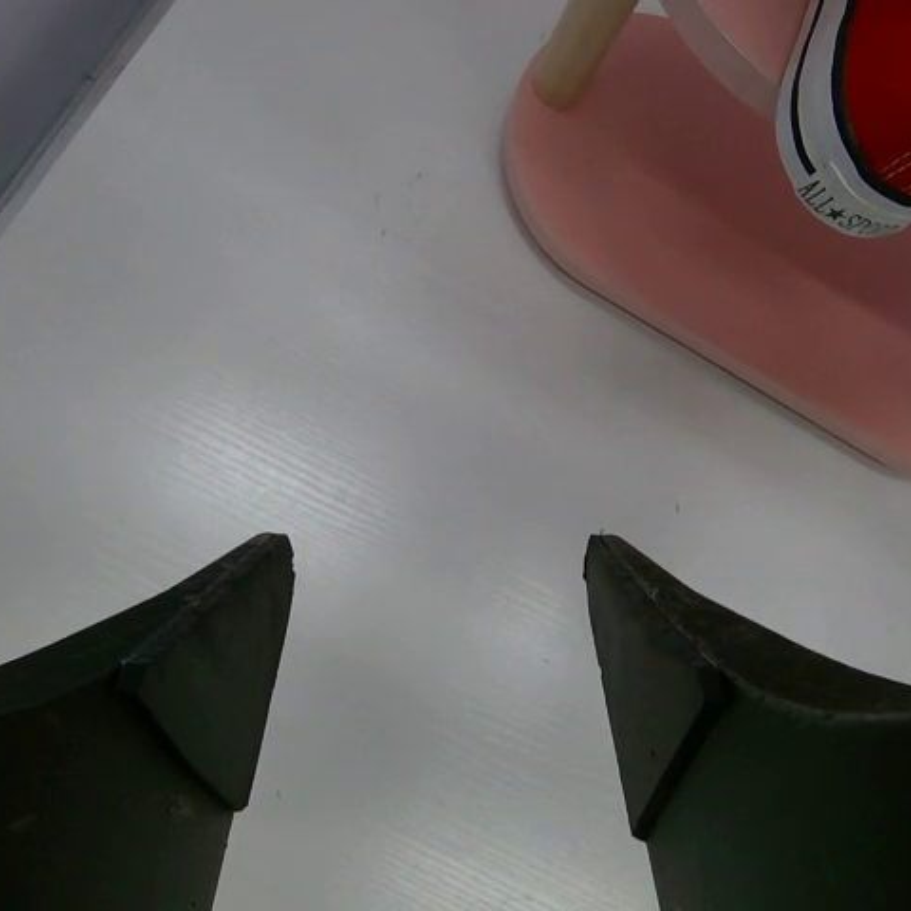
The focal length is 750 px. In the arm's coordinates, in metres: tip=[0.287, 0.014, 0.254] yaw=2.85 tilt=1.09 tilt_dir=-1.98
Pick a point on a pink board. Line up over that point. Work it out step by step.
Pink board: at (898, 340)
Going straight down, the gripper lands at: (347, 585)
Error right in the picture ≈ 0.327 m
Error up in the picture ≈ 0.147 m
Picture right, in the arm's axes = (cos(yaw), sin(yaw)) = (cos(2.85), sin(2.85)) = (-0.958, 0.287)
Picture up, in the arm's axes = (-sin(yaw), cos(yaw)) = (-0.287, -0.958)
Move = error right · picture right + error up · picture up = 0.327 · (-0.958, 0.287) + 0.147 · (-0.287, -0.958) = (-0.355, -0.047) m
Target = tip + move = (0.287, 0.014) + (-0.355, -0.047) = (-0.068, -0.033) m
Distance to move = √((-0.355)² + (-0.047)²) = 0.358 m
Already lined up (within 0.02 m)? 0.358 ≥ 0.02, so no
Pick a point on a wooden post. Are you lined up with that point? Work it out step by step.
Wooden post: at (568, 48)
Going straight down, the gripper lands at: (347, 585)
Error right in the picture ≈ 0.099 m
Error up in the picture ≈ 0.270 m
Picture right, in the arm's axes = (cos(yaw), sin(yaw)) = (cos(2.85), sin(2.85)) = (-0.958, 0.287)
Picture up, in the arm's axes = (-sin(yaw), cos(yaw)) = (-0.287, -0.958)
Move = error right · picture right + error up · picture up = 0.099 · (-0.958, 0.287) + 0.270 · (-0.287, -0.958) = (-0.172, -0.230) m
Target = tip + move = (0.287, 0.014) + (-0.172, -0.230) = (0.115, -0.216) m
Distance to move = √((-0.172)² + (-0.230)²) = 0.287 m
Lined up (within 0.02 m)? 0.287 ≥ 0.02, so no
